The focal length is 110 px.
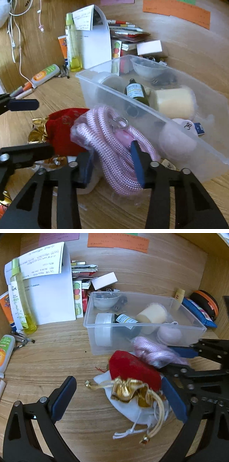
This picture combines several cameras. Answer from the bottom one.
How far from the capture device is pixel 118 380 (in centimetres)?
11.2

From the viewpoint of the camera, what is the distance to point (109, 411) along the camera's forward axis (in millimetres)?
138

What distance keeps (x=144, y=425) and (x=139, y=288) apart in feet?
1.388

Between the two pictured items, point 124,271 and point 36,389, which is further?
point 124,271

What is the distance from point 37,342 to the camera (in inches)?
8.69

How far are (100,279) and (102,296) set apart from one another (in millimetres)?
59

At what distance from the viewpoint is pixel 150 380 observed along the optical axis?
112 mm

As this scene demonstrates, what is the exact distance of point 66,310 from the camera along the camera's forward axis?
0.263 metres

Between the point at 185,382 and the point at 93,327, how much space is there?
0.139 m

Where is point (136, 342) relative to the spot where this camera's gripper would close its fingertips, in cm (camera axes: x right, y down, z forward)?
(2.6, -4.2, 2.1)

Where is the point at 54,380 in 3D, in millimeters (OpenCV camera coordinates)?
(-106, 56, 163)

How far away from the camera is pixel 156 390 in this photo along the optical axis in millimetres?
108

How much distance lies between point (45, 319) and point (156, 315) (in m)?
0.301

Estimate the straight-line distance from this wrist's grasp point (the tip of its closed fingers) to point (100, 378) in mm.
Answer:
25

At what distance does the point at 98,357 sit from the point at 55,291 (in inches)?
7.87

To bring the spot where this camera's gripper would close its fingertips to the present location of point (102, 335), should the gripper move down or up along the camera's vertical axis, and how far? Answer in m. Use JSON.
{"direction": "up", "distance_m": 0.053}

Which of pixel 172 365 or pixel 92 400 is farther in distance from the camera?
pixel 92 400

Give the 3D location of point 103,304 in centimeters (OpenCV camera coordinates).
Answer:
(-3.2, -12.3, 29.7)

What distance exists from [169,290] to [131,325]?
37.6 cm

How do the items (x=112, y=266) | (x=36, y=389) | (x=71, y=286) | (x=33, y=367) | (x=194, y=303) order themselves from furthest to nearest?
1. (x=194, y=303)
2. (x=112, y=266)
3. (x=71, y=286)
4. (x=33, y=367)
5. (x=36, y=389)

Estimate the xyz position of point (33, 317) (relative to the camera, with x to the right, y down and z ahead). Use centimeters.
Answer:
(-23.9, -8.6, 24.7)

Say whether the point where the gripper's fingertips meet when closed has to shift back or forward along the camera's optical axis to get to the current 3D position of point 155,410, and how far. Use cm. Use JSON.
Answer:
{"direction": "back", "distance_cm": 2.8}

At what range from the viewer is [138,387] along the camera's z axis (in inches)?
4.02

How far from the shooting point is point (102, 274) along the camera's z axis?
0.313m

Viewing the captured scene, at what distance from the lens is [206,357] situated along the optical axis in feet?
0.411

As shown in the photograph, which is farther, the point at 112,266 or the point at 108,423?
the point at 112,266

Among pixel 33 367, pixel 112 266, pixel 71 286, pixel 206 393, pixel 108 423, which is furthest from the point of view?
pixel 112 266
